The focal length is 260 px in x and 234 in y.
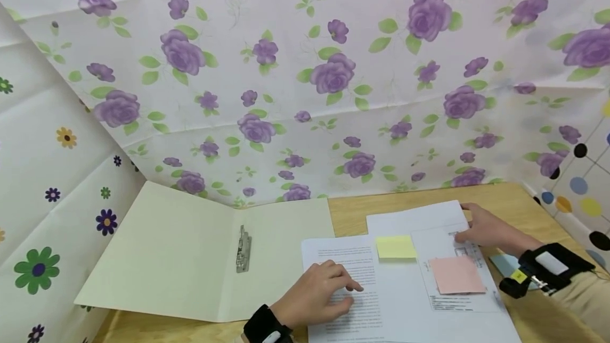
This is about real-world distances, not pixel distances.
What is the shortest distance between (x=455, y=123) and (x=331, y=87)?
0.304m

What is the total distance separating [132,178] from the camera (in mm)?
633

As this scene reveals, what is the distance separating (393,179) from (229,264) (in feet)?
1.539

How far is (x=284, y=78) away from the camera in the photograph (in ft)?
1.668

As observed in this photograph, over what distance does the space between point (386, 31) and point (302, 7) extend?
0.499 feet

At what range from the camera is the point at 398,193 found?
733 millimetres

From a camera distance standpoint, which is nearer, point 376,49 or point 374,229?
point 376,49

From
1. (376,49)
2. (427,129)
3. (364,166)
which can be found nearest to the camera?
(376,49)

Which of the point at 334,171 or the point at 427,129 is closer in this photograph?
the point at 427,129

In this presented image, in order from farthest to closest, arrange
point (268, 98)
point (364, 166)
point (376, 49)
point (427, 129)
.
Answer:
1. point (364, 166)
2. point (427, 129)
3. point (268, 98)
4. point (376, 49)

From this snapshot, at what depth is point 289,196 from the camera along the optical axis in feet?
2.407

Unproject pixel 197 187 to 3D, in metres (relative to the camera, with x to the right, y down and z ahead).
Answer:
(-0.297, 0.049, 0.714)

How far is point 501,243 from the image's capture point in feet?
1.525

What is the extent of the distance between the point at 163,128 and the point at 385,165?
0.541 m

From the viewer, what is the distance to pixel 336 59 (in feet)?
1.608

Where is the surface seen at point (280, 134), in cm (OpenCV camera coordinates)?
(-5.7, -9.6, 60.5)

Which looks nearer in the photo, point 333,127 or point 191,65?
point 191,65

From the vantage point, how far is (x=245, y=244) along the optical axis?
632 mm

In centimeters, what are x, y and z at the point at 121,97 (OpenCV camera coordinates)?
(-36.6, -16.3, 50.6)

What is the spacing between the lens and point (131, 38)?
0.460 meters

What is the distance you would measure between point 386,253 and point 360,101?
37.0 centimetres

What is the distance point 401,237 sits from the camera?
0.610 metres

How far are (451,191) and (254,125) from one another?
55.7 cm
